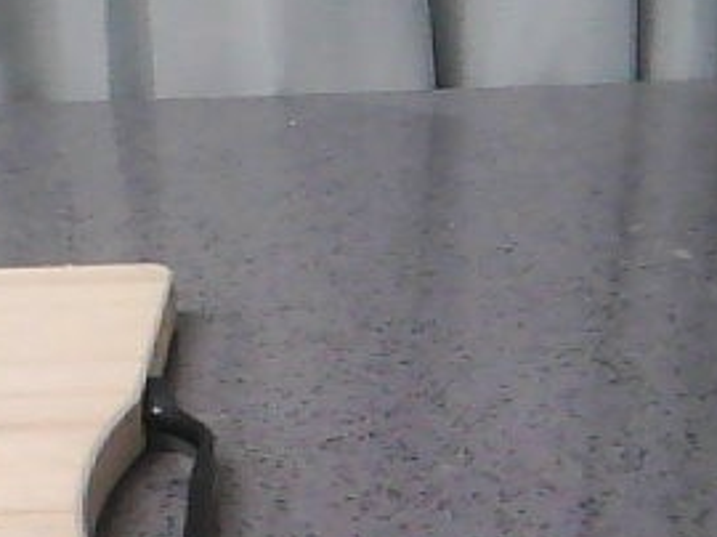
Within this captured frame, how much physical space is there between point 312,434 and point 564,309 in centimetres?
11.7

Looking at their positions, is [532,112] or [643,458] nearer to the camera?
[643,458]

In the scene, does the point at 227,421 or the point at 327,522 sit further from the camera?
the point at 227,421

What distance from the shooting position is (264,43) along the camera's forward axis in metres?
0.738

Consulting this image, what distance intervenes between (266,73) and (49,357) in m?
0.411

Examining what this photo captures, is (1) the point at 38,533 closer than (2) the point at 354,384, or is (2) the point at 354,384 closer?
(1) the point at 38,533

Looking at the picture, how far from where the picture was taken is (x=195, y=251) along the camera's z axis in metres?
0.496

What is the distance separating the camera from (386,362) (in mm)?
394

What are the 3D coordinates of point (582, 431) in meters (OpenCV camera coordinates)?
(0.060, 0.044, 0.349)

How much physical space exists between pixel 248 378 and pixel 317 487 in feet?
0.225

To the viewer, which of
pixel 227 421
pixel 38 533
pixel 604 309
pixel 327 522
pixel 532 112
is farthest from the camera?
pixel 532 112

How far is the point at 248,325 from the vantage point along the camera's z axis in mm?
425

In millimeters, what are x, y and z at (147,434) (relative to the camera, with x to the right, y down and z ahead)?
(-58, 45, 349)

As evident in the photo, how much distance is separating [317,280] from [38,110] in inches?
12.68

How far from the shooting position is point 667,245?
484mm

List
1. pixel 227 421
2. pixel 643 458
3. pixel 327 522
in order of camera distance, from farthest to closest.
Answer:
pixel 227 421 > pixel 643 458 > pixel 327 522

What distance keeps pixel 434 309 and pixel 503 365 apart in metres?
0.049

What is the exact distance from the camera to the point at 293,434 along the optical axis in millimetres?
350

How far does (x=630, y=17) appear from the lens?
2.384 feet

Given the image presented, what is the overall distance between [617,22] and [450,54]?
0.305 ft

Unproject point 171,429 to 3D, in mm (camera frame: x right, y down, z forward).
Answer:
(-49, 42, 336)

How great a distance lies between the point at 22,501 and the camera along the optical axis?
28.5cm

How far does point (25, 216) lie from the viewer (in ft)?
1.792
